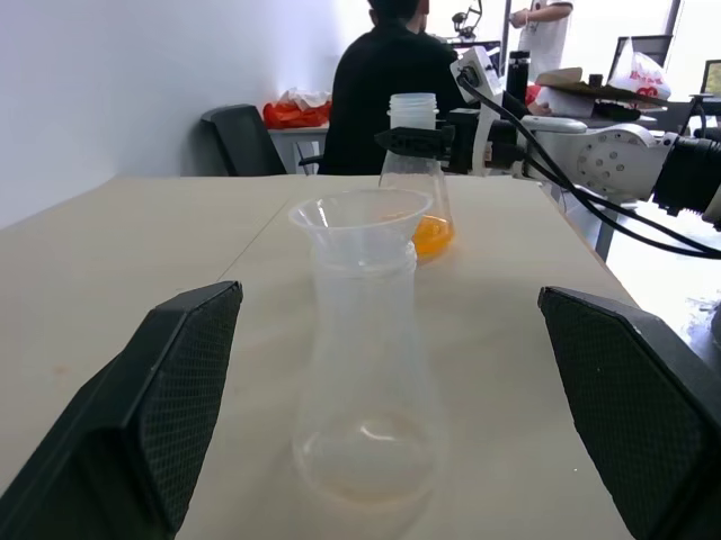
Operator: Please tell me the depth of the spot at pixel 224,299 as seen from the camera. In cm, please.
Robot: 8.8 cm
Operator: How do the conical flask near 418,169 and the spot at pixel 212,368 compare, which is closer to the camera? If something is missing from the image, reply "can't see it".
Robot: The spot at pixel 212,368
